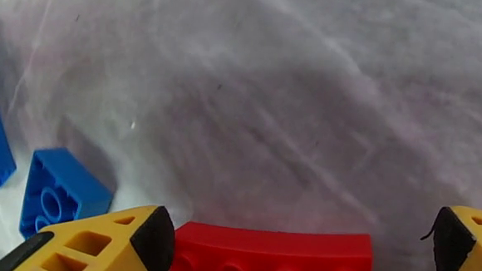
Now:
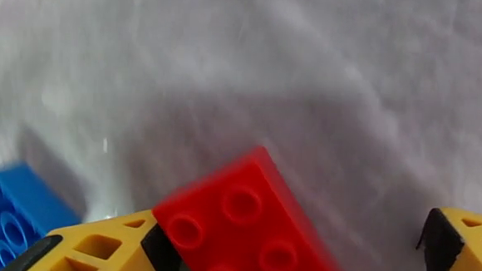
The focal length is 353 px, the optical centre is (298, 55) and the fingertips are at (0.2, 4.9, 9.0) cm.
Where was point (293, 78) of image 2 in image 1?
[281, 54]
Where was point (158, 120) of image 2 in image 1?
[174, 100]
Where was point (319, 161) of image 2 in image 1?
[308, 124]
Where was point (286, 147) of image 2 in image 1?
[279, 113]
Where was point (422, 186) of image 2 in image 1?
[409, 146]
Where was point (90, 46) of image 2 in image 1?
[120, 47]
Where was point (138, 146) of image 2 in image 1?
[159, 125]
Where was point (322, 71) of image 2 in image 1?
[305, 46]
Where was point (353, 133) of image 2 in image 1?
[336, 97]
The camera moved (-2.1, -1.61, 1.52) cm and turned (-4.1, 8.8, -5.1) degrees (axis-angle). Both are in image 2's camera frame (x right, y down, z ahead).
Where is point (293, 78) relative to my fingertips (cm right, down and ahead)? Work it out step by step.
In image 1: (281, 54)
Lens distortion: small
Without the rotation = (281, 54) rotated by (4.1, -8.8, 5.1) degrees = (227, 24)
Shift in x = 227 - 293 = -66 px
Pixels from centre = 227 - 298 = -71 px
Depth = (focal length · move right - pixels from centre · move ahead) / shift = (353 · (-2.1) - (-71) · 1.52) / (-66) = (-741.3 - (-107.92)) / (-66) = -633.38 / (-66) = 9.6 cm
Right of the camera = (x - centre x) · depth / focal length = (293 - 298) · 9.6 / 353 = -0.1 cm
Down from the camera = (y - centre y) · depth / focal length = (78 - 55) · 9.6 / 353 = 0.6 cm
From the fingertips = (right, down, depth) - fingertips = (-0.1, 0.6, 9.6) - (0.2, 4.9, 9.0) = (-0.3, -4.3, 0.6) cm
Would the fingertips close on that exact spot? no
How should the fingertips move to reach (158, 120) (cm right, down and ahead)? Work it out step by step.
In image 1: (174, 100)
Lens distortion: small
Without the rotation = (174, 100) rotated by (4.1, -8.8, 5.1) degrees = (107, 62)
Shift in y = 62 - 120 = -58 px
Pixels from centre = 62 - 55 = 7 px
Depth = (focal length · move down - pixels from centre · move ahead) / shift = (353 · (-1.61) - 7 · 1.52) / (-58) = (-568.33 - 10.64) / (-58) = -578.97 / (-58) = 10.0 cm
Right of the camera ≈ -4.3 cm
Down from the camera ≈ 2.0 cm
From the fingertips = (right, down, depth) - fingertips = (-4.3, 2.0, 10.0) - (0.2, 4.9, 9.0) = (-4.5, -2.9, 1.0) cm
Would the fingertips close on that exact spot? no
